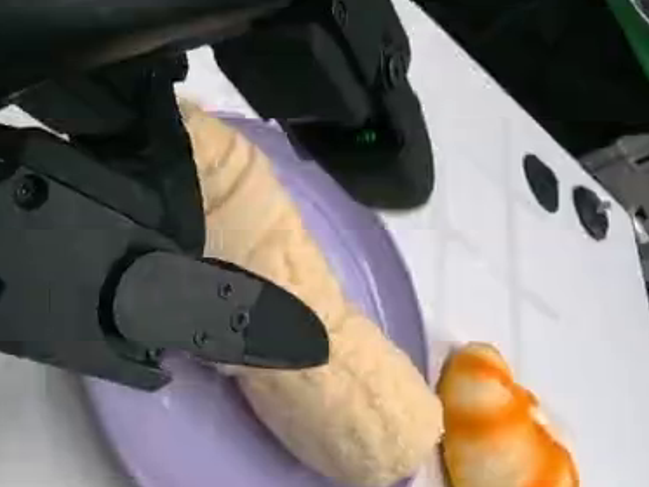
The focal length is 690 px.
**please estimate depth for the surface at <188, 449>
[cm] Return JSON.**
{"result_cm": 27.7}

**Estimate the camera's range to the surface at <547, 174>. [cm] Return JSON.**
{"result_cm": 64.8}

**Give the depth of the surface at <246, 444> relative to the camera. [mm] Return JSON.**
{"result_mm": 297}

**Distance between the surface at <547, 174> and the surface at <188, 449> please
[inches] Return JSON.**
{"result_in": 18.8}

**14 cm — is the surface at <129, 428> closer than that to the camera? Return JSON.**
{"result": false}

